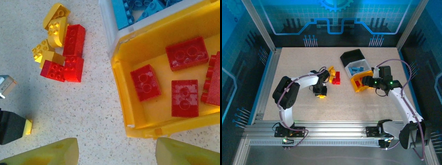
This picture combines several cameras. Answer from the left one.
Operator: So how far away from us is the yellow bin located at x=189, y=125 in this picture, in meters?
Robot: 0.153 meters
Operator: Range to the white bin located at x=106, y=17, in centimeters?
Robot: 26.8 centimeters
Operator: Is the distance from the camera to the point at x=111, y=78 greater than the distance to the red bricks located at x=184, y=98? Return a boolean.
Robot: true
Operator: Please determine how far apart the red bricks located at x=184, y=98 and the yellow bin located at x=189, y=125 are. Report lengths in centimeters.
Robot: 6.0 centimeters
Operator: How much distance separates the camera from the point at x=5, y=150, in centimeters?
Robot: 39.6 centimeters
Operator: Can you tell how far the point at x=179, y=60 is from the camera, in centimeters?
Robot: 21.8 centimeters
